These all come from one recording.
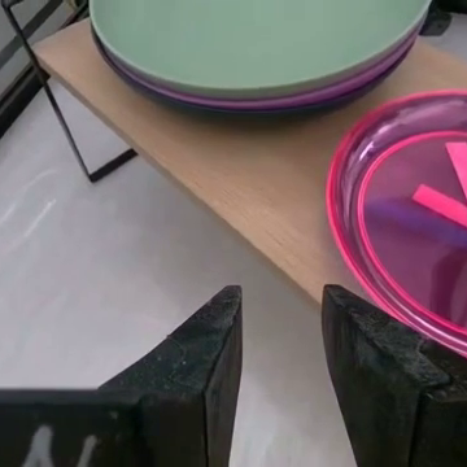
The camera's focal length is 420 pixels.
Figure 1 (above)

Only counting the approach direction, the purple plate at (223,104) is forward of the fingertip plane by 0.124 m.
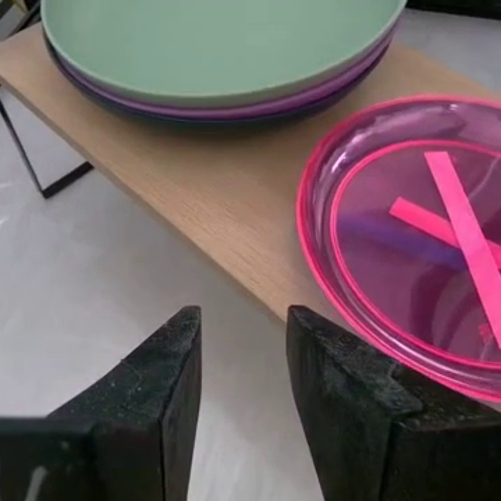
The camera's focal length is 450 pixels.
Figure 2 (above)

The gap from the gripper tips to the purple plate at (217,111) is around 0.130 m.
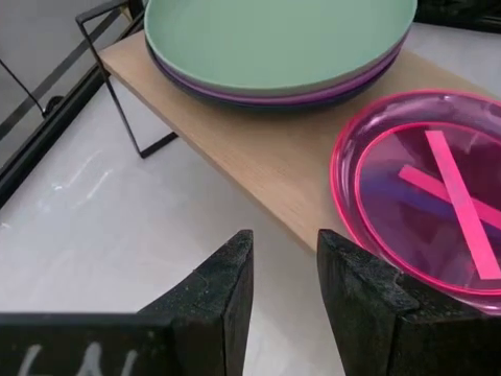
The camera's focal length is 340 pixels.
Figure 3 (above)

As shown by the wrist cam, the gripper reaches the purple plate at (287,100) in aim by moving up.
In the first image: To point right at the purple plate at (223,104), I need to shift 0.022 m left and 0.046 m up.
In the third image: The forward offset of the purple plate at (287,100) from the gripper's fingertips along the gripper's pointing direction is 0.124 m.
